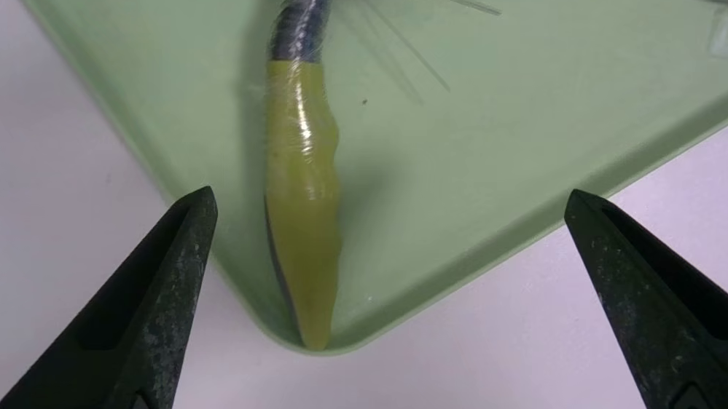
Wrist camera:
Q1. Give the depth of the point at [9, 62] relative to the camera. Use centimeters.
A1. About 19.0 centimetres

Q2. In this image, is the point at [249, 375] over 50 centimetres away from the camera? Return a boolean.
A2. False

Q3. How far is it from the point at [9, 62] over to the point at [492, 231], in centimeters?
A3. About 21.4 centimetres

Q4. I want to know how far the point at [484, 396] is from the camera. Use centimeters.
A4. About 22.0 centimetres

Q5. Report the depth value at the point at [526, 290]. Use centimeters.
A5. About 21.3 centimetres

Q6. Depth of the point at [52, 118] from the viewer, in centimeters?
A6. About 19.3 centimetres

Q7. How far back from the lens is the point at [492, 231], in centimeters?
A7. About 20.8 centimetres

